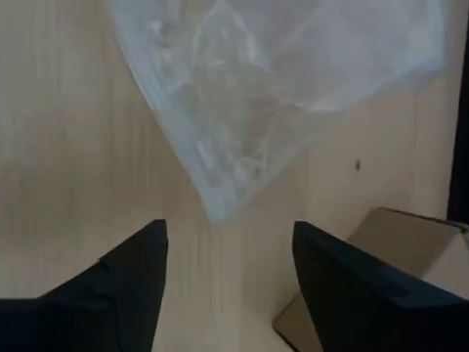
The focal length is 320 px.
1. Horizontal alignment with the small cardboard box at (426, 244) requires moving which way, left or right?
right
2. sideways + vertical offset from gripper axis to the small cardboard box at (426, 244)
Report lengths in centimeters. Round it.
right: 11 centimeters, down: 4 centimeters
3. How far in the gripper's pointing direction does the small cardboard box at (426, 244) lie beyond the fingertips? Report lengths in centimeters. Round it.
5 centimeters
